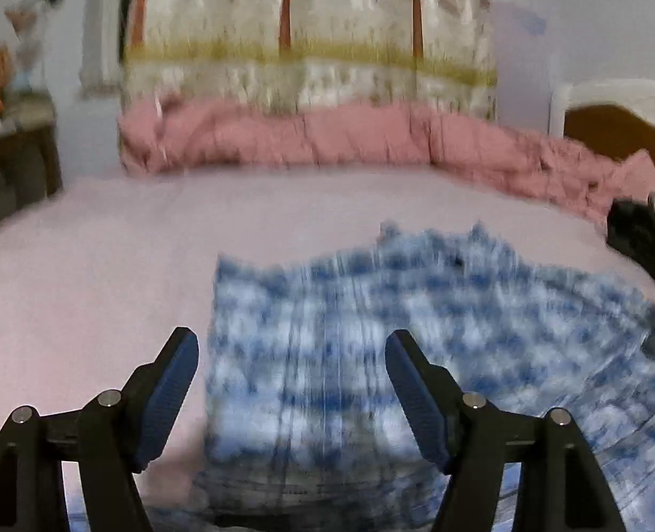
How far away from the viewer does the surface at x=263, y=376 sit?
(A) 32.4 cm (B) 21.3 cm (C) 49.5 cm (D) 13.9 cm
B
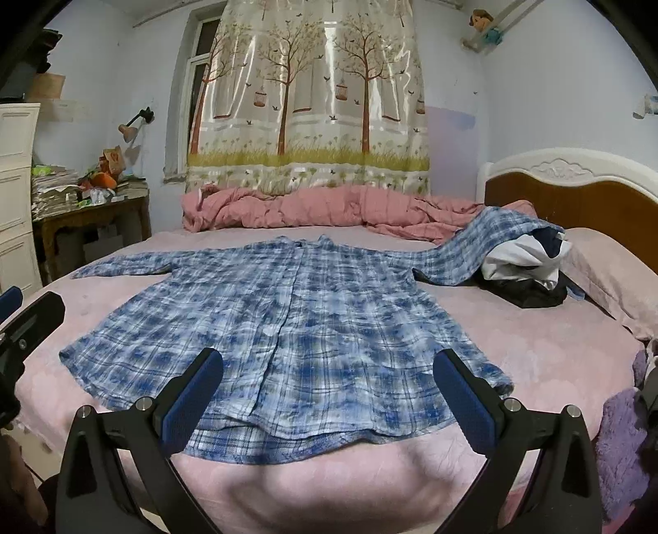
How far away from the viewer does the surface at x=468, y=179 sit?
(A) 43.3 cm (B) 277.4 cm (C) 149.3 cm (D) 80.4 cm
C
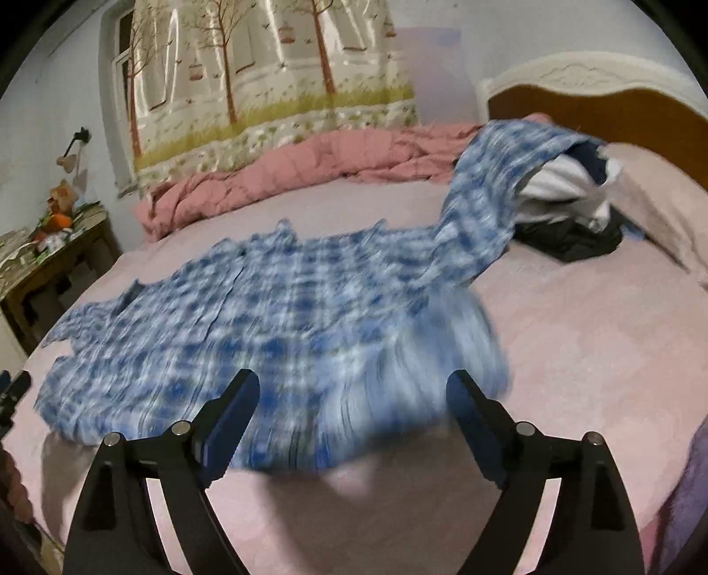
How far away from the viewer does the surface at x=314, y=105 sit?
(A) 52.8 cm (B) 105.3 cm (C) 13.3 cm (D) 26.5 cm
B
